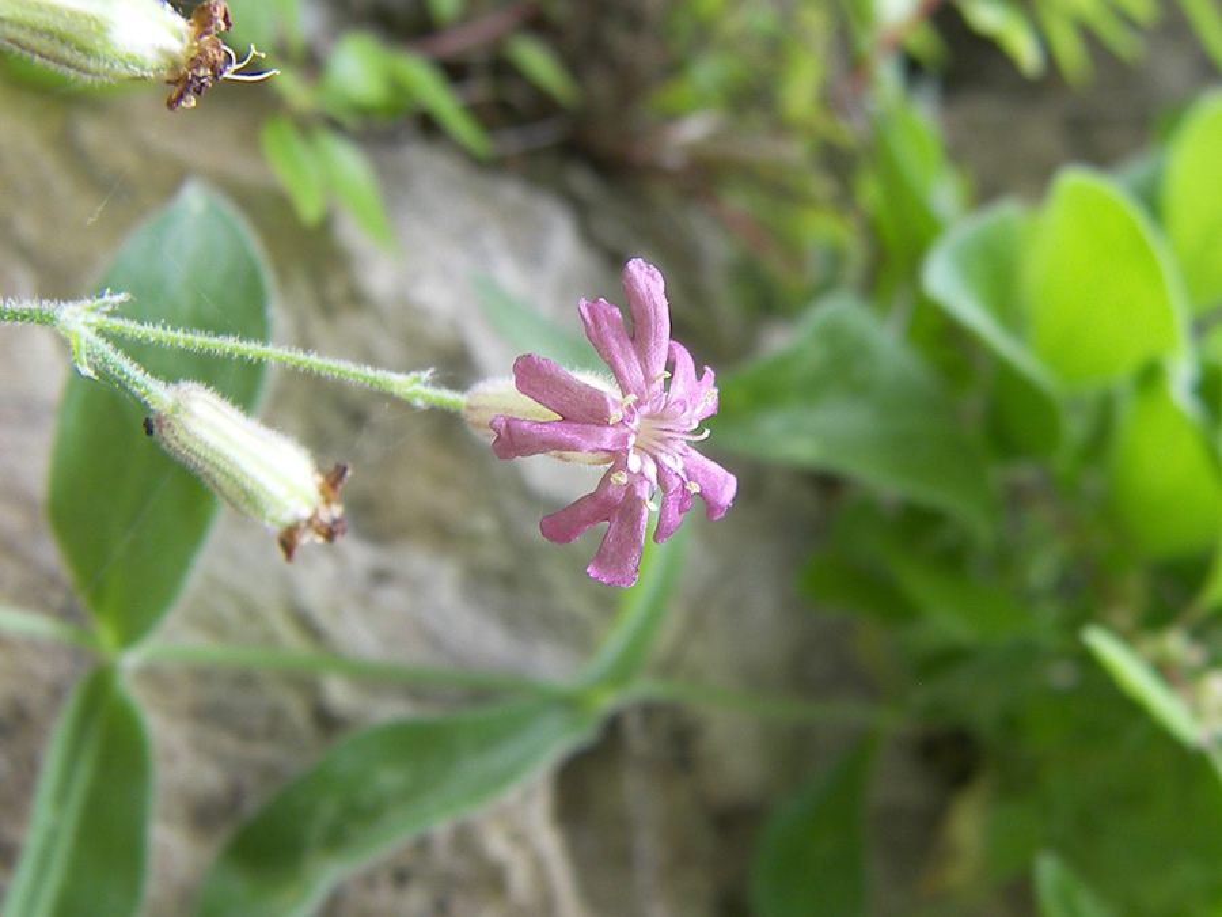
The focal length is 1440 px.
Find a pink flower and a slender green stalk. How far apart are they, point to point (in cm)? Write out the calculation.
Pink flower: at (622, 429), depth ~ 8.6 cm
Slender green stalk: at (340, 667), depth ~ 11.9 cm
Difference across the image ~ 3.0 cm
Depth difference = 11.9 - 8.6 = 3.3 cm
Total distance = sqrt(difference across the image**2 + depth difference**2) = sqrt(3.0**2 + 3.3**2) = 4.5 cm
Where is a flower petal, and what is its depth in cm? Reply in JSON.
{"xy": [554, 438], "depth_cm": 8.3}
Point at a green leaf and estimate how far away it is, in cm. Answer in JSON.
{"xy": [109, 444], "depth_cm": 10.6}
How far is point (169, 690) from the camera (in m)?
0.129
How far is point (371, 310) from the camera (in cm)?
14.4
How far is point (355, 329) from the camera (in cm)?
14.2
